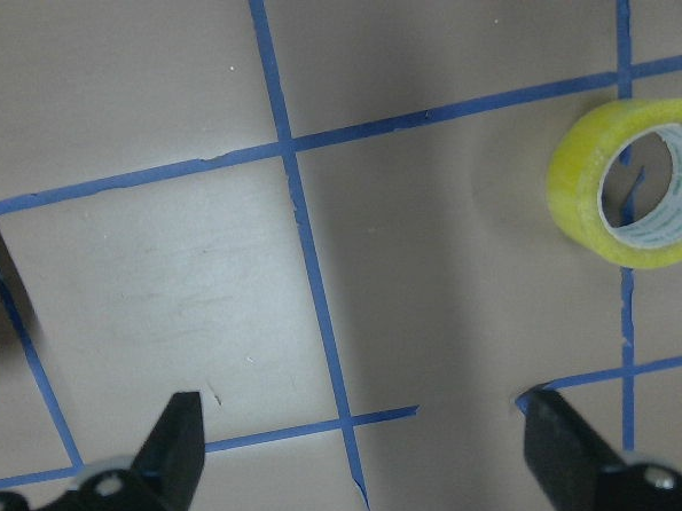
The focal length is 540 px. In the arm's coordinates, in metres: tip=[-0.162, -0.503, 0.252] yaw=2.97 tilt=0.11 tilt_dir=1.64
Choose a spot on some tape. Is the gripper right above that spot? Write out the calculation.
Tape: pixel (648, 243)
Where the gripper would land: (338, 223)
Gap right in the picture: about 0.206 m
Gap up in the picture: about -0.008 m
Picture right, in the arm's axes = (cos(yaw), sin(yaw)) = (cos(2.97), sin(2.97)) = (-0.985, 0.171)
Picture up, in the arm's axes = (-sin(yaw), cos(yaw)) = (-0.171, -0.985)
Move = gap right * picture right + gap up * picture up = 0.206 * (-0.985, 0.171) + (-0.008) * (-0.171, -0.985) = (-0.202, 0.043) m
New position = tip + move = (-0.162, -0.503) + (-0.202, 0.043) = (-0.364, -0.460) m
Length of the move = sqrt((-0.202)^2 + 0.043^2) = 0.207 m
Lined up (within 0.02 m)? 0.207 >= 0.02, so no
